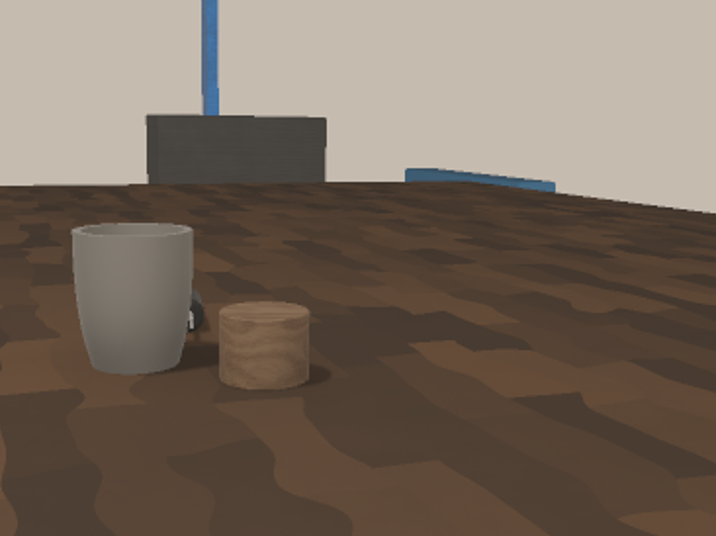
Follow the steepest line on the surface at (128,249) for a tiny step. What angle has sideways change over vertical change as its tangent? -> 0 deg
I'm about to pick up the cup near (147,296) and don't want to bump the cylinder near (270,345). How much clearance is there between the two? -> 0.9in
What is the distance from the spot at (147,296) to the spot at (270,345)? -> 2.6in
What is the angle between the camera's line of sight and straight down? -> 81 deg
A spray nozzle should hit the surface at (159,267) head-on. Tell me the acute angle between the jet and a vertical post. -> 89 deg
